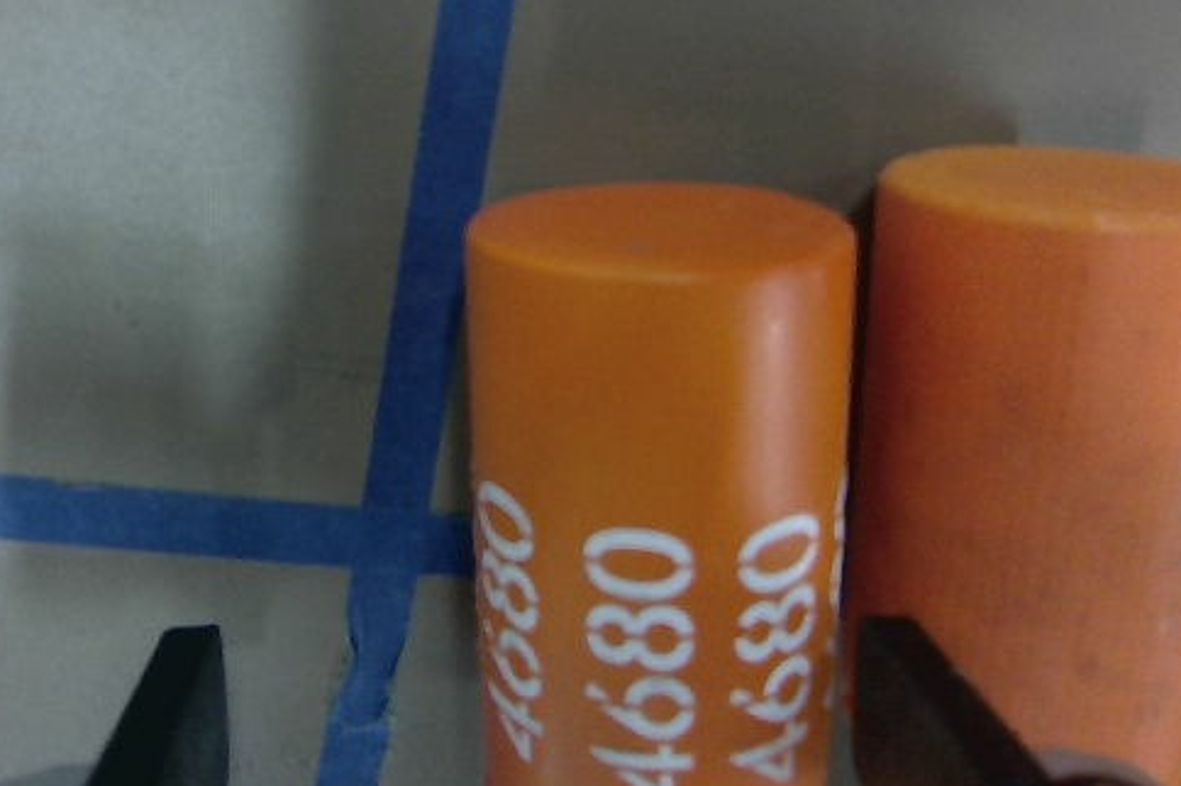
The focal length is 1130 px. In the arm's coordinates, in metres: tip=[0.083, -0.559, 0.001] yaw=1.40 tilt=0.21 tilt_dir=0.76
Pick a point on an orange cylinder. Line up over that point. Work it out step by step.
Orange cylinder: pixel (662, 325)
Where the gripper would land: (531, 656)
Error right in the picture: about 0.007 m
Error up in the picture: about 0.058 m
Picture right, in the arm's axes = (cos(yaw), sin(yaw)) = (cos(1.40), sin(1.40)) = (0.170, 0.985)
Picture up, in the arm's axes = (-sin(yaw), cos(yaw)) = (-0.985, 0.170)
Move = error right * picture right + error up * picture up = 0.007 * (0.170, 0.985) + 0.058 * (-0.985, 0.170) = (-0.056, 0.017) m
Goal = tip + move = (0.083, -0.559) + (-0.056, 0.017) = (0.027, -0.542) m
Distance to move = sqrt((-0.056)^2 + 0.017^2) = 0.059 m
Lined up before moving (within 0.02 m)? 0.059 >= 0.02, so no
